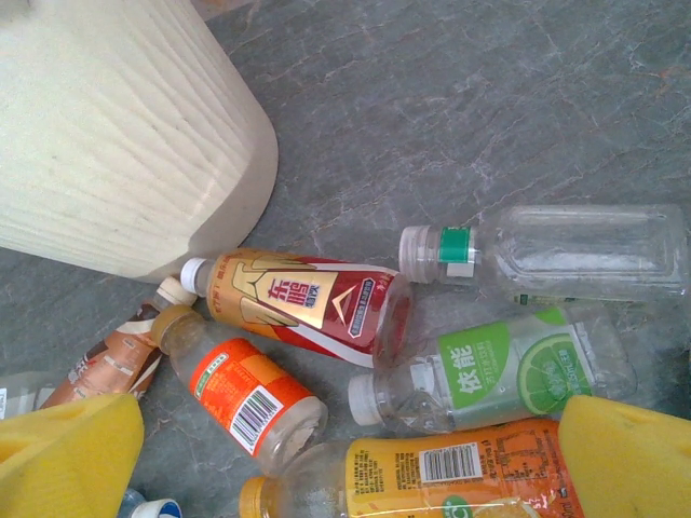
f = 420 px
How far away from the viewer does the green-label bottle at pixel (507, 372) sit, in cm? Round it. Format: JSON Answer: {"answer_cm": 23}
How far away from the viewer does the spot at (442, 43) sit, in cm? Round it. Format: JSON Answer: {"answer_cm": 39}
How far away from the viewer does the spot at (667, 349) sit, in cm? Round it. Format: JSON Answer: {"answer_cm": 26}
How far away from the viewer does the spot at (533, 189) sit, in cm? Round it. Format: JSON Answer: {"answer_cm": 32}
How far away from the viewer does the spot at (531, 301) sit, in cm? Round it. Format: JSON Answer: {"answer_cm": 27}
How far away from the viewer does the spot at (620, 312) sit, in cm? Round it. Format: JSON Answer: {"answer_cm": 27}
